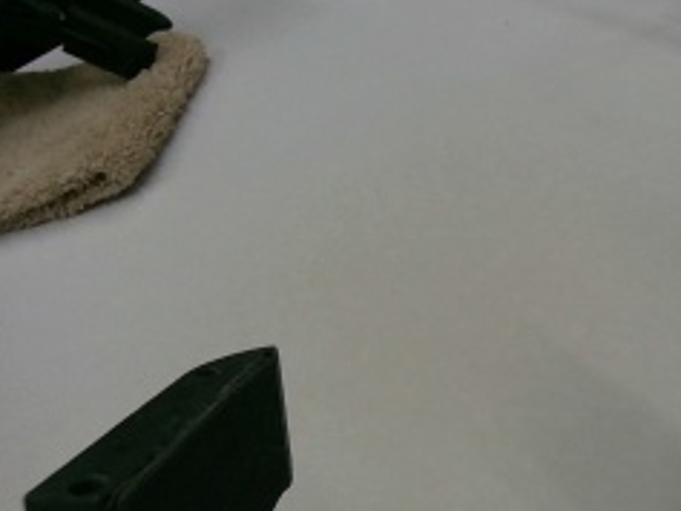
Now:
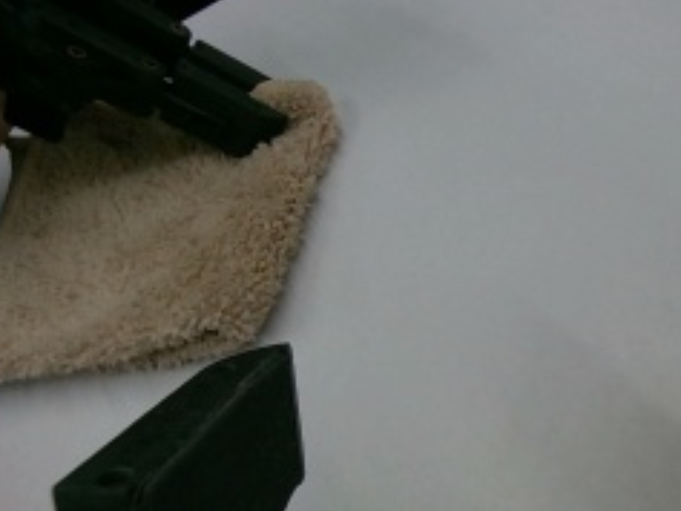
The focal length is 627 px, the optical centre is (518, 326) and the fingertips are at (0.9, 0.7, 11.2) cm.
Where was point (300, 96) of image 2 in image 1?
[177, 40]
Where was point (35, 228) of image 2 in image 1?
out of view
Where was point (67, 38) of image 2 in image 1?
out of view
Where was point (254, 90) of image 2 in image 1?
[146, 35]
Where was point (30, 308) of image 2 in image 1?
out of view
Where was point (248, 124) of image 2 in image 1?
[127, 49]
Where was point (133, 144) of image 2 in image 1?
[60, 87]
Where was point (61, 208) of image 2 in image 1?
[5, 130]
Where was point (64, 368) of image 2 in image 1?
[3, 214]
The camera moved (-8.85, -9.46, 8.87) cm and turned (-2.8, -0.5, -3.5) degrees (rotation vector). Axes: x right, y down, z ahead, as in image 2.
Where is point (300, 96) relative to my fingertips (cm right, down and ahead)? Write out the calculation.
Match in image 1: (177, 40)
Lens distortion: small
With the camera's turn undone = (177, 40) rotated by (2.8, 0.5, 3.5) degrees = (195, -17)
Shift in y = -17 − 96 = -113 px
Pixels from centre = -17 − 326 = -343 px
Depth = (focal length × move down − pixels from centre × move ahead) / shift = (627 × (-9.46) − (-343) × 8.87) / (-113) = (-5931.42 − (-3042.41)) / (-113) = -2889.01 / (-113) = 25.6 cm
Right of the camera = (x − centre x) × depth / focal length = (300 − 518) × 25.6 / 627 = -8.9 cm
Down from the camera = (y − centre y) × depth / focal length = (96 − 326) × 25.6 / 627 = -9.4 cm
From the fingertips = (right, down, depth) − fingertips = (-8.9, -9.4, 25.6) − (0.9, 0.7, 11.2) = (-9.8, -10.1, 14.4) cm
Would closing now pinch that exact spot? no
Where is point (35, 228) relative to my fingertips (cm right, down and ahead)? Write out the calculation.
Match in image 1: out of view, so can't triangulate
Depth ≈ 24.9 cm
Right of the camera ≈ -19.4 cm
Down from the camera ≈ -4.0 cm
From the fingertips = (right, down, depth) − fingertips = (-19.4, -4.0, 24.9) − (0.9, 0.7, 11.2) = (-20.3, -4.7, 13.7) cm
Would closing now pinch that exact spot? no
